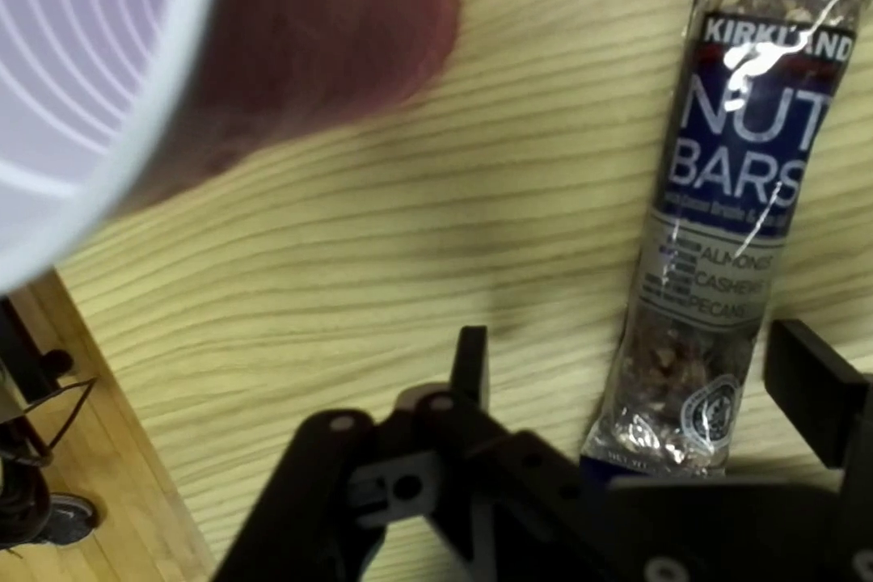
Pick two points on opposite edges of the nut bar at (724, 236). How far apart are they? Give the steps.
Physical size ≈ 3.3 cm
Edges: (648, 213), (780, 254)
Apparent size = √((780 - 648)² + (254 - 213)²) = 138 px
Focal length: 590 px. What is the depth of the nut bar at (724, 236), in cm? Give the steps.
Distance = focal length · physical size / apparent size = 590 · 3.3 / 138 = 14.1 cm
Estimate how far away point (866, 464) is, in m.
0.09
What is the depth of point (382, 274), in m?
0.18
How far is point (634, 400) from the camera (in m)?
0.16
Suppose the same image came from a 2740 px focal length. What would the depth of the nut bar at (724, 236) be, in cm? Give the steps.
Distance = focal length · physical size / apparent size = 2740 · 3.3 / 138 = 65.5 cm
